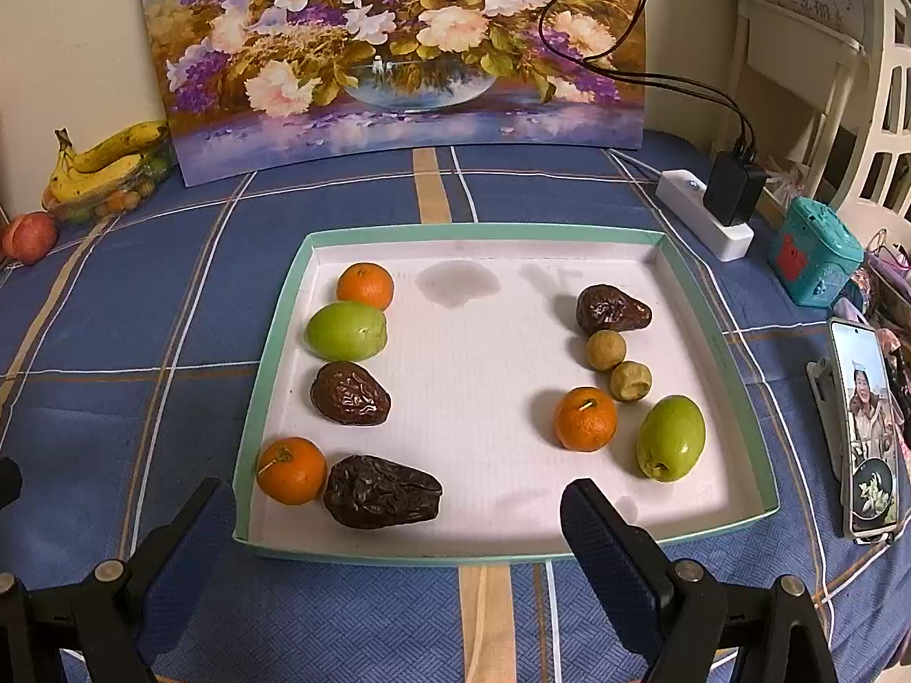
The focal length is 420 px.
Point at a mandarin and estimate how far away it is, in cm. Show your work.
Pixel: (365, 286)
Edges: (340, 277), (393, 291)
Apparent size = √((393 - 340)² + (291 - 277)²) = 55 px
Real size ≈ 3.6 cm
Distance = focal length × real size / apparent size = 420 × 3.6 / 55 = 27.5 cm
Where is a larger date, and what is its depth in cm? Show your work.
Pixel: (382, 491)
Edges: (326, 483), (438, 511)
Apparent size = √((438 - 326)² + (511 - 483)²) = 115 px
Real size ≈ 5.4 cm
Distance = focal length × real size / apparent size = 420 × 5.4 / 115 = 19.7 cm
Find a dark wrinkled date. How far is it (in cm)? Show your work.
Pixel: (350, 394)
Edges: (314, 380), (389, 410)
Apparent size = √((389 - 314)² + (410 - 380)²) = 81 px
Real size ≈ 4.4 cm
Distance = focal length × real size / apparent size = 420 × 4.4 / 81 = 22.8 cm
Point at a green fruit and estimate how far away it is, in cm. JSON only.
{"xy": [346, 331], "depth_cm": 24.1}
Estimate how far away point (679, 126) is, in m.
0.453
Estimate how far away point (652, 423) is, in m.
0.187
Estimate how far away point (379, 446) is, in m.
0.229
